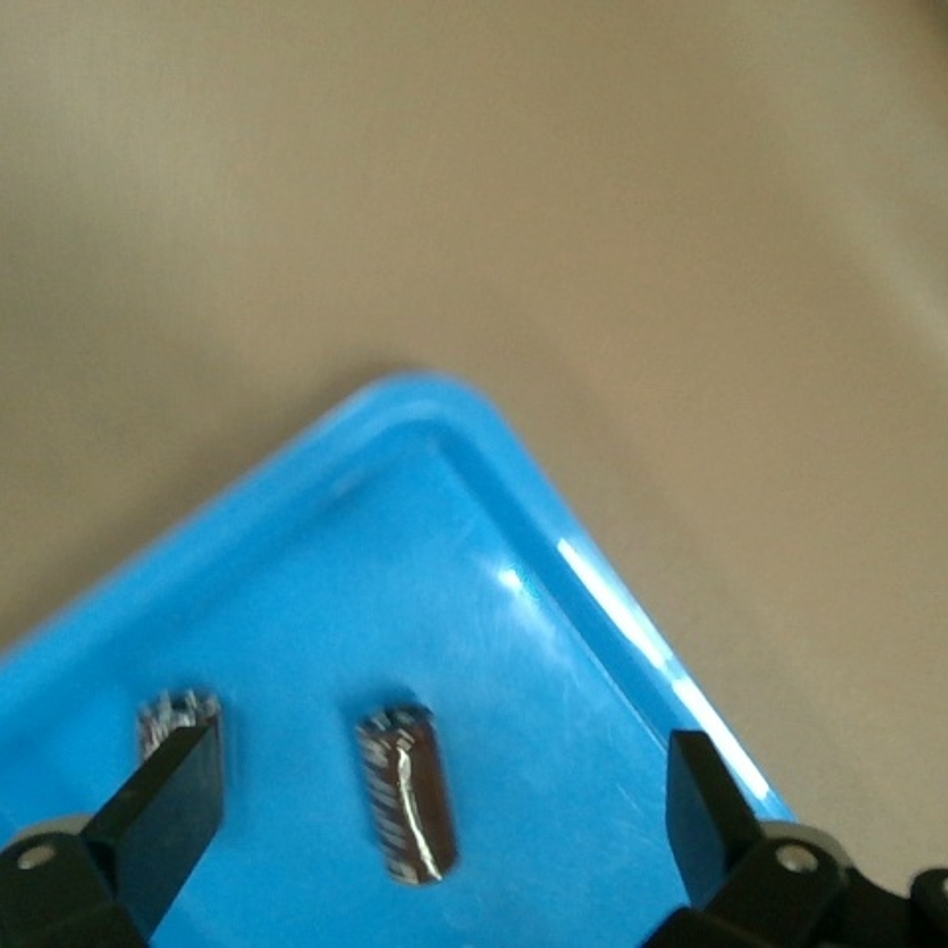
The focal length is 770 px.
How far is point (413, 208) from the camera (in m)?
0.300
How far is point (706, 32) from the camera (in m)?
0.315
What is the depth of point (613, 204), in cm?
31.2
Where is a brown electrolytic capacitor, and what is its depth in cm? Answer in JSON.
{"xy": [407, 789], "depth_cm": 29.1}
